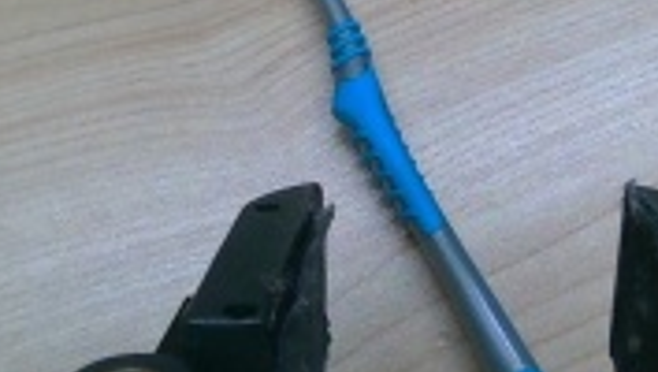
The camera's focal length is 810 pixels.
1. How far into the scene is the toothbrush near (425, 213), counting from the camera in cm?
about 15.4 centimetres
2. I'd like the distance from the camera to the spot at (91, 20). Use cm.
about 18.9 centimetres
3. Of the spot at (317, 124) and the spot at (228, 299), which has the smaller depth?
the spot at (228, 299)
